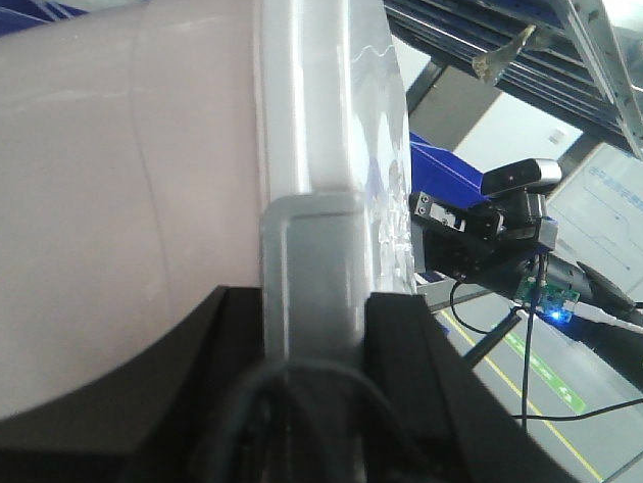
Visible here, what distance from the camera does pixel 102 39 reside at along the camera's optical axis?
137 millimetres

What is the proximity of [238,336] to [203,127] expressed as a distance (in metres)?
0.055

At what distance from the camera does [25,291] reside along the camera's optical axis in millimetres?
139

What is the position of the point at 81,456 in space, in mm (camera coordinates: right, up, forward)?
(-24, -21, 51)

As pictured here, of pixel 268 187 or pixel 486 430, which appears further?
pixel 268 187

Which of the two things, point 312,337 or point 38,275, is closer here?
point 312,337

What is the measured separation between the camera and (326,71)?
11.2 centimetres

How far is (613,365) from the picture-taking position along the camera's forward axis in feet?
1.630

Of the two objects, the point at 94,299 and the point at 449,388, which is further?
the point at 94,299

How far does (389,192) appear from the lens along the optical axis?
21.4 centimetres

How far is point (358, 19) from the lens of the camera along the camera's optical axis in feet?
0.471

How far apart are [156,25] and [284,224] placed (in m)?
0.075

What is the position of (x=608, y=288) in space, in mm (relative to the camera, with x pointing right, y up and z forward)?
(268, -43, 489)

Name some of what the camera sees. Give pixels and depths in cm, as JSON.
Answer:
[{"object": "white bin", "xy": [116, 200], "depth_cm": 13.1}]

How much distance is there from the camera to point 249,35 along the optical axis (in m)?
0.118

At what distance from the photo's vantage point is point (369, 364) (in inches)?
3.60

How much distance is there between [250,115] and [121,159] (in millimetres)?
38
